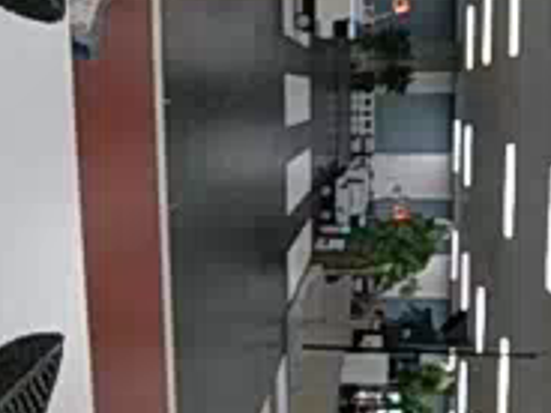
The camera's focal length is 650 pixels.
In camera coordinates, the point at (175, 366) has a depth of 11 ft.
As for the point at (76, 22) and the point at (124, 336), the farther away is the point at (124, 336).
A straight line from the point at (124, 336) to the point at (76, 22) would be 5 ft long.
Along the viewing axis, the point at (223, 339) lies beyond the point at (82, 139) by 6 ft.
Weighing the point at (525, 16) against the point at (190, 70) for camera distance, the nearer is the point at (190, 70).
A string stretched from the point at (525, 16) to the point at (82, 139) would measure 22 ft.
